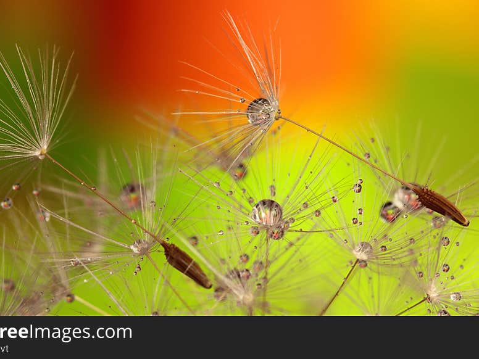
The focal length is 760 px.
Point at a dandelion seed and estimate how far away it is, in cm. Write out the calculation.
Pixel: (271, 114)
Edges: (192, 67), (466, 225)
Span in the image = sqrt((466 - 192)**2 + (225 - 67)**2) = 316 px
Real span ~ 1.9 cm
Depth = focal length * real span / span in the image = 760 * 1.9 / 316 = 4.6 cm
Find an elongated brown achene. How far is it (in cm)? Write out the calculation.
Pixel: (420, 191)
Edges: (279, 115), (468, 221)
Span in the image = sqrt((468 - 279)**2 + (221 - 115)**2) = 217 px
Real span ~ 1.2 cm
Depth = focal length * real span / span in the image = 760 * 1.2 / 217 = 4.2 cm
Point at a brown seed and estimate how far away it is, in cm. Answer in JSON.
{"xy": [439, 205], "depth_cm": 4.1}
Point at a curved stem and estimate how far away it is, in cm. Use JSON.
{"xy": [103, 198], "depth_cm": 4.0}
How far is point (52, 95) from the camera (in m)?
0.050
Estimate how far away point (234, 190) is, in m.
0.046
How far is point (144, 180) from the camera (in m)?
0.049
